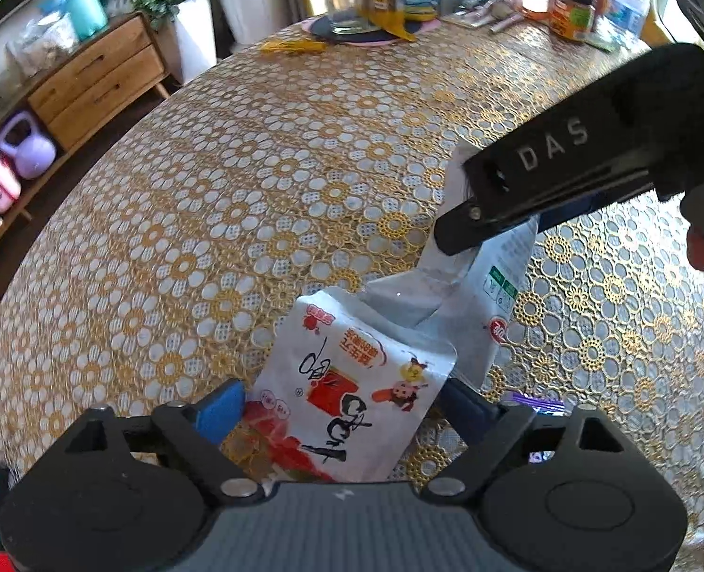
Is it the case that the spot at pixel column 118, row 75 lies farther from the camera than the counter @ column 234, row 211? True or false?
true
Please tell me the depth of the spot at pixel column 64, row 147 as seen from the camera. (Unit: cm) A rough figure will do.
It's roughly 90 centimeters from the lens.
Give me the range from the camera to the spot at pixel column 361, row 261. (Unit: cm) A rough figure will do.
Depth: 20 centimeters.
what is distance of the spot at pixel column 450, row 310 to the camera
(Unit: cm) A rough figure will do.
Around 14 centimeters.
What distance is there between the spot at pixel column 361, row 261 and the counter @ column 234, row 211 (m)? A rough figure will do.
It's about 0.09 meters.
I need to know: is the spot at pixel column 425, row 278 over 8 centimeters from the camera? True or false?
true
